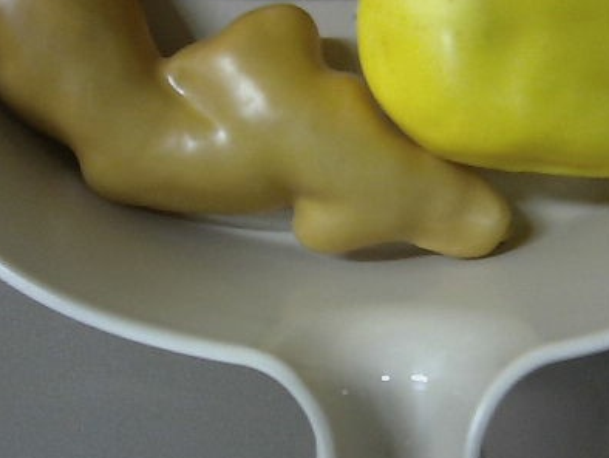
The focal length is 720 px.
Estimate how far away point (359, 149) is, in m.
0.158
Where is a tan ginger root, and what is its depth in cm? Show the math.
Position in the image: (221, 138)
Edges: (191, 214), (267, 6)
Apparent size = √((267 - 191)² + (214 - 6)²) = 221 px
Real size ≈ 5.1 cm
Depth = focal length · real size / apparent size = 720 · 5.1 / 221 = 16.6 cm
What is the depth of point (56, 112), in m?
0.161
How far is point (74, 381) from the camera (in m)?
0.207
